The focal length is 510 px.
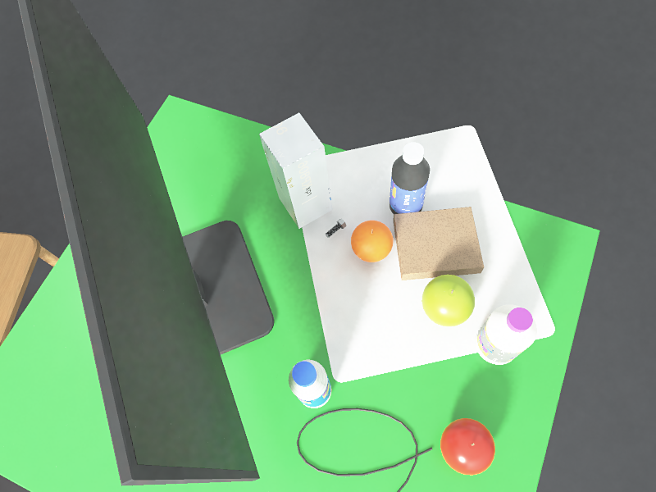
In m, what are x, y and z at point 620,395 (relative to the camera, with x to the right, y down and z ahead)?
(0.882, 0.452, 1.550)

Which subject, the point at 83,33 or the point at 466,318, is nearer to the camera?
the point at 83,33

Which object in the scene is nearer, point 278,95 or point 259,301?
point 259,301

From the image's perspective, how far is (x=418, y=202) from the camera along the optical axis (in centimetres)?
83.0

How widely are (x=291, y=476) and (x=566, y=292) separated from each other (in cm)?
50.1

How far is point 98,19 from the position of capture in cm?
237.4

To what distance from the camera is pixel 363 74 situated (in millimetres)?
2130

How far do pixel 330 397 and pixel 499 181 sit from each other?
4.457 ft

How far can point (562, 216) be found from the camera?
180.4cm

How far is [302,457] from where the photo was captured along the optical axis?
0.731m

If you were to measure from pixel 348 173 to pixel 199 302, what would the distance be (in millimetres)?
367

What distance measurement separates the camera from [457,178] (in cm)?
90.0

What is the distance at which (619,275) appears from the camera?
1.703 metres

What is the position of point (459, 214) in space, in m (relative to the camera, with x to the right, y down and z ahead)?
(0.215, -0.052, 0.841)

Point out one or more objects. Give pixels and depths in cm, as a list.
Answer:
- monitor (143, 271): 48.9 cm
- bottle (310, 383): 63.8 cm
- box (437, 243): 82.2 cm

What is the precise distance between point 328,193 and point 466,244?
23.7 centimetres

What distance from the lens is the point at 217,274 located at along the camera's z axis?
848mm

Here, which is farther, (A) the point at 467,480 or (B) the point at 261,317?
(B) the point at 261,317
